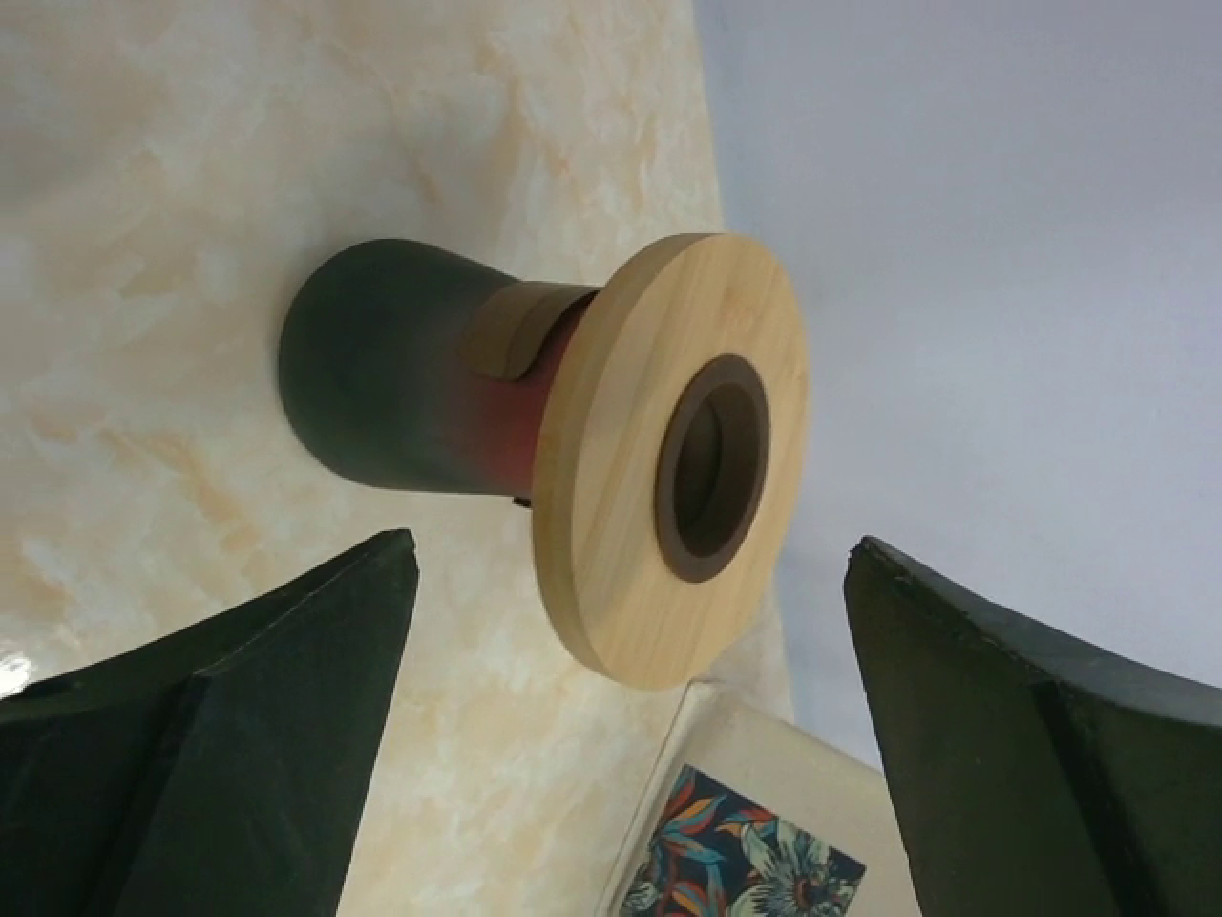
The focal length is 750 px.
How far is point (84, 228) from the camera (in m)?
0.195
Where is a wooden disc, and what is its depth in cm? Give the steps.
Location: (694, 300)
Endpoints: (627, 683), (711, 236)
Span in pixels = sqrt((711 - 627)**2 + (683 - 236)**2) = 455 px
Physical span ~ 10.8 cm
Depth = focal length * physical span / span in pixels = 750 * 10.8 / 455 = 17.8 cm
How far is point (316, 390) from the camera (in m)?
0.237
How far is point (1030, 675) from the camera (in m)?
0.080
